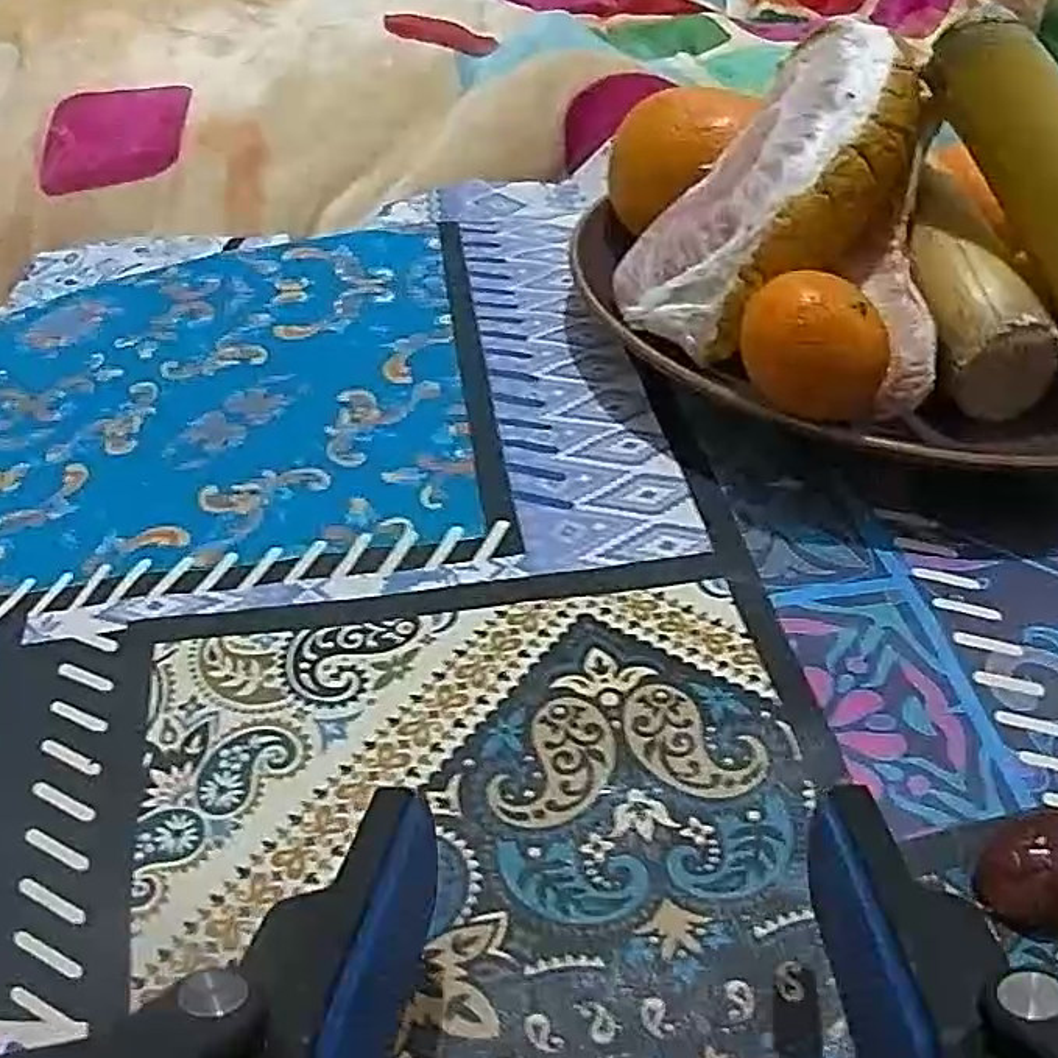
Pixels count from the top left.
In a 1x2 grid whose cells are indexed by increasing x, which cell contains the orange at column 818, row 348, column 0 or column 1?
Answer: Column 1.
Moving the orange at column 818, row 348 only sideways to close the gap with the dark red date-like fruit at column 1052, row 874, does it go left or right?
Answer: Right.
